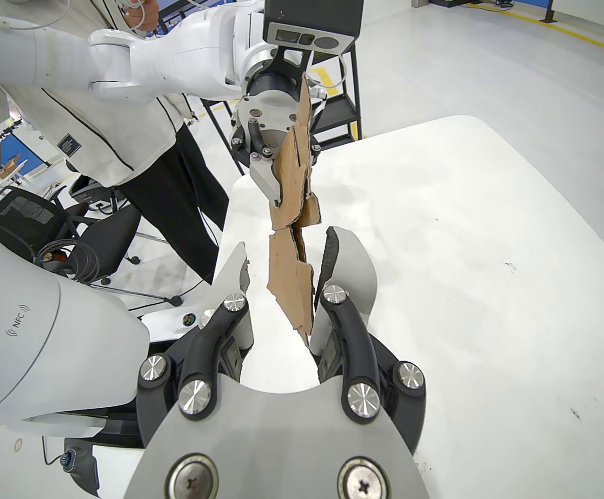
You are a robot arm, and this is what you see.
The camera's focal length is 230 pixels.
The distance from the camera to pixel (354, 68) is 97.8 cm.
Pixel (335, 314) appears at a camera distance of 8.0 cm.
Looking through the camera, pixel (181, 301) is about 114.9 cm away.
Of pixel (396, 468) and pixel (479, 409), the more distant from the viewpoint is pixel (479, 409).
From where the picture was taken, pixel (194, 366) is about 6.4 cm away.
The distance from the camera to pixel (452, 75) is 174.3 cm.
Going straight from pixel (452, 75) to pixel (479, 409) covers 249.9 cm.
